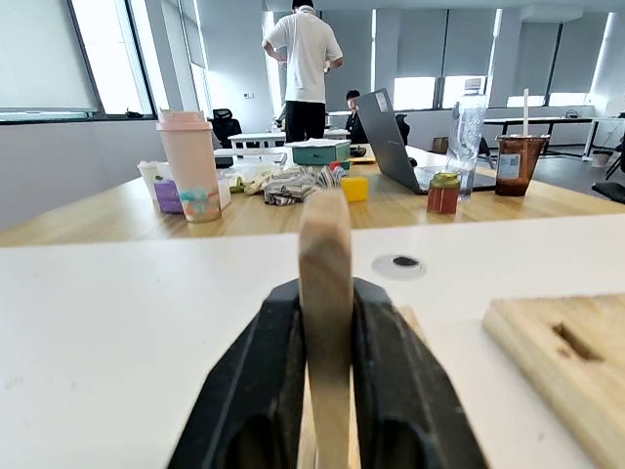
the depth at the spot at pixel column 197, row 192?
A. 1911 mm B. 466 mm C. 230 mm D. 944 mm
B. 466 mm
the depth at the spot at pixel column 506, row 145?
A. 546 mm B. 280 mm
A. 546 mm
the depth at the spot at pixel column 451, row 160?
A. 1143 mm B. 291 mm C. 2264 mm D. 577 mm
D. 577 mm
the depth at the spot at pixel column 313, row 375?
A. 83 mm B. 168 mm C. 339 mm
A. 83 mm
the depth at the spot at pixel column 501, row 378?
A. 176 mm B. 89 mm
A. 176 mm
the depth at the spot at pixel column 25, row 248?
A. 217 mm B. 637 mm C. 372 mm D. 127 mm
C. 372 mm
